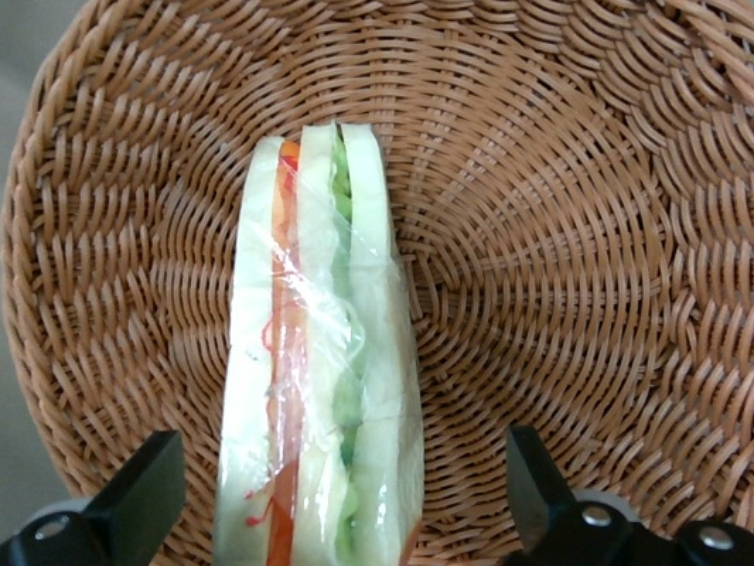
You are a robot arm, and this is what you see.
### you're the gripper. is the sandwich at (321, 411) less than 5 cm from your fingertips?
yes

